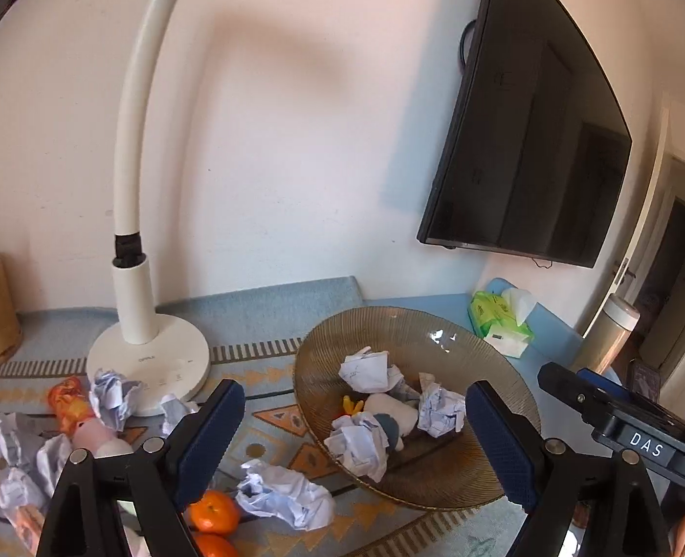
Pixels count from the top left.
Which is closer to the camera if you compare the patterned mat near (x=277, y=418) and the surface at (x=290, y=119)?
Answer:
The patterned mat near (x=277, y=418).
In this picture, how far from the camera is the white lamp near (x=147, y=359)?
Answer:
27.6 centimeters.
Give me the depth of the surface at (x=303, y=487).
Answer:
18.3 centimeters.
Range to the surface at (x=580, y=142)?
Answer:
45.9 centimeters.
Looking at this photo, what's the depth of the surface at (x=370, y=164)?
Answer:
41.3 centimeters.
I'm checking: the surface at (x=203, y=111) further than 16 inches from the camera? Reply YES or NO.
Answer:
NO.
